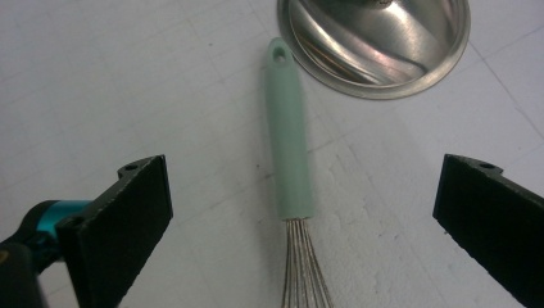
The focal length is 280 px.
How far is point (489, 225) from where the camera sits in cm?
7.2

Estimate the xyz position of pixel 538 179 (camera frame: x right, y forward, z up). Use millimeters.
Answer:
(180, 188, -17)

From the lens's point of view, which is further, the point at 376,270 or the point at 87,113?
the point at 87,113

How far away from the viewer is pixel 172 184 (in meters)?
0.189

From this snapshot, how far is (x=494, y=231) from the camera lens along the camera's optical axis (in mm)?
71

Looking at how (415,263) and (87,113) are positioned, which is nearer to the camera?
(415,263)

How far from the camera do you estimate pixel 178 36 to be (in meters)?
0.211

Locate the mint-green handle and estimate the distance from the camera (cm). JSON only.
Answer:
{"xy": [289, 137], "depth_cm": 17.0}

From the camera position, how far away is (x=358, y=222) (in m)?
0.184

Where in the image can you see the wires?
(306, 272)

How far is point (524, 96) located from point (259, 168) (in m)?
0.197

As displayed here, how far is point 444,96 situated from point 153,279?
0.236 m

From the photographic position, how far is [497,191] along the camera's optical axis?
6.9 centimetres

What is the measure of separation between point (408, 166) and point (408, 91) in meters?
0.054

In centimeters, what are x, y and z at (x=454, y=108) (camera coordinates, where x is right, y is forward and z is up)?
(13.1, 19.8, 3.2)

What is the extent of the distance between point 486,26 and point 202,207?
0.250 m

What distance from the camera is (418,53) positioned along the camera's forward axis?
199 millimetres

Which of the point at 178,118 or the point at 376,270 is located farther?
the point at 178,118

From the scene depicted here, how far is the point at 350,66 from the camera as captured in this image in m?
0.198
